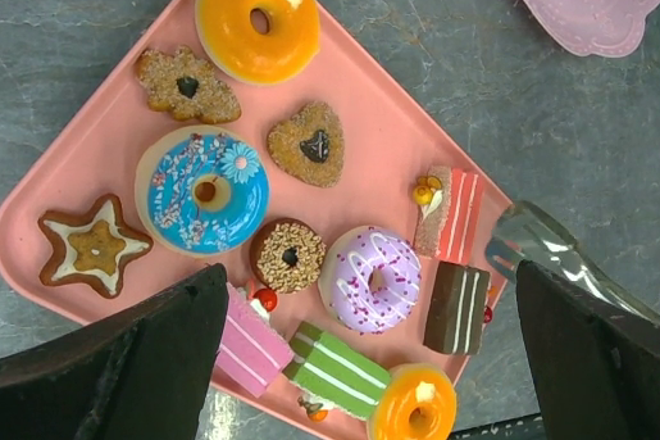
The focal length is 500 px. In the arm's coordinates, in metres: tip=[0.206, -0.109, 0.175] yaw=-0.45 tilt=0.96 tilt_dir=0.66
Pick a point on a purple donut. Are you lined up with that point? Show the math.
Purple donut: pixel (372, 280)
Where the gripper would land if lowered straight down: (232, 238)
Gap right in the image ~ 0.095 m
Gap up in the image ~ -0.034 m
Image right, in the arm's axes = (cos(yaw), sin(yaw)) = (cos(-0.45), sin(-0.45)) = (0.900, -0.435)
Image up, in the arm's axes = (-sin(yaw), cos(yaw)) = (0.435, 0.900)
Move = gap right * image right + gap up * image up = 0.095 * (0.900, -0.435) + (-0.034) * (0.435, 0.900) = (0.071, -0.072) m
Target = tip + move = (0.206, -0.109) + (0.071, -0.072) = (0.277, -0.181) m
Distance to move = sqrt(0.071**2 + (-0.072)**2) = 0.101 m
Lined up (within 0.02 m)? 0.101 >= 0.02, so no
